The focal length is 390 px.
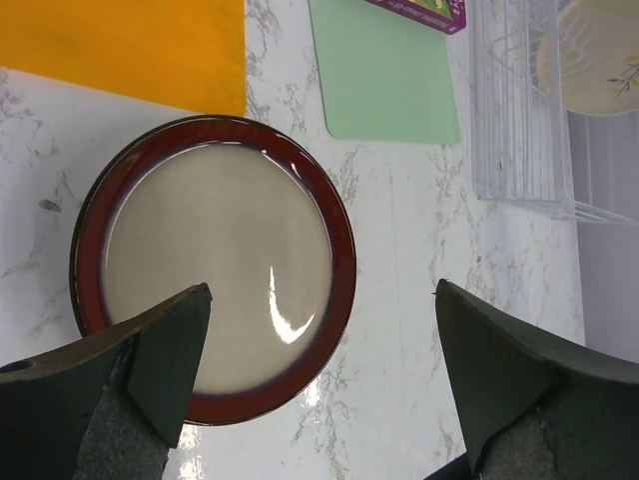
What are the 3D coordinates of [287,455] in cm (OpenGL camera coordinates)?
(-3.1, -17.1, -31.2)

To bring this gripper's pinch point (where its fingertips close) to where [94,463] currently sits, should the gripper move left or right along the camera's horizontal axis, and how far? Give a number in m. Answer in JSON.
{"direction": "left", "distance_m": 0.044}

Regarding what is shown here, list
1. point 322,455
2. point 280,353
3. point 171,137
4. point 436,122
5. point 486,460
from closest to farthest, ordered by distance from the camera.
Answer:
point 486,460
point 171,137
point 280,353
point 322,455
point 436,122

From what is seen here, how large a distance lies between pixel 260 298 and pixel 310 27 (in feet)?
0.807

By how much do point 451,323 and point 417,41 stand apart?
42.1cm

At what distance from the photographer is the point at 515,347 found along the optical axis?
0.277 ft

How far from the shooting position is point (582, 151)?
784mm

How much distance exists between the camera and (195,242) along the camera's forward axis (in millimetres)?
272

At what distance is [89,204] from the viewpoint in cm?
20.8

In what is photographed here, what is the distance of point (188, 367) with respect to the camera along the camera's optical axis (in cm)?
12.5

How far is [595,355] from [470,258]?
436 mm

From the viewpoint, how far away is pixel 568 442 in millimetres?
67

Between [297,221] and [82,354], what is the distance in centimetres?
24.7

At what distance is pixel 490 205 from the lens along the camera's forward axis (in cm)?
53.4

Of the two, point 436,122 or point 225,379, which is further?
point 436,122

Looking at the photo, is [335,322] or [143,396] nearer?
[143,396]

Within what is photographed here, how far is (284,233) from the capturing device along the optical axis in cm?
31.6

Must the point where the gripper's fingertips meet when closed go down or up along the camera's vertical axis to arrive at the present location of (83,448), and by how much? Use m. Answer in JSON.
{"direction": "down", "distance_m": 0.020}

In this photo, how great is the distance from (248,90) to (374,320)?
0.236 metres

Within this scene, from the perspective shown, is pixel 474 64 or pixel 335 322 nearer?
pixel 335 322

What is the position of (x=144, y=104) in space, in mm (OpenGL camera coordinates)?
(-121, 91, -259)

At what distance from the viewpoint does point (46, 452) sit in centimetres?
6.5

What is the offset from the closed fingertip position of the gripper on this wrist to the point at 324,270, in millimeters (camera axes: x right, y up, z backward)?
(1, -6, -178)

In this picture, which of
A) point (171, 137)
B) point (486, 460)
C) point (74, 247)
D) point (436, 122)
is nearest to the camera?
point (486, 460)

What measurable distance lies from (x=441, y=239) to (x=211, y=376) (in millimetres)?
303

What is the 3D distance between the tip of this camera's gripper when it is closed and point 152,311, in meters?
0.061

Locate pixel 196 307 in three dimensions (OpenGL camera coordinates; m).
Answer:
(-0.044, -0.022, -0.132)
